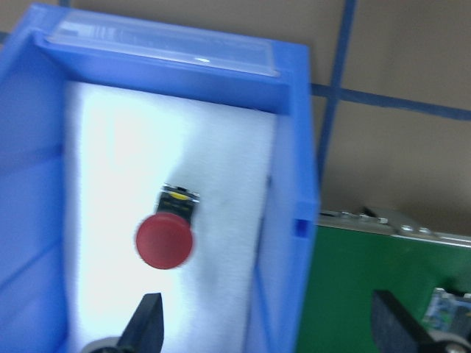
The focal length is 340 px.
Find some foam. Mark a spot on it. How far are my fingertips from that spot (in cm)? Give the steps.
Where the fingertips would meet: at (263, 299), depth: about 16.0 cm
Foam: at (133, 141), depth: about 26.2 cm
Forward = object depth - fingertip depth = 26.2 - 16.0 = 10.2 cm
Right of the fingertips: about -9.3 cm
Down from the fingertips: about -8.5 cm
Total distance = sqrt(forward^2 + right^2 + down^2) = sqrt(10.2^2 + (-9.3)^2 + (-8.5)^2) = 16.2 cm
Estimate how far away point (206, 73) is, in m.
0.228
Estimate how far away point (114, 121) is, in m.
0.259
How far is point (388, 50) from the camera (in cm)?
29.0
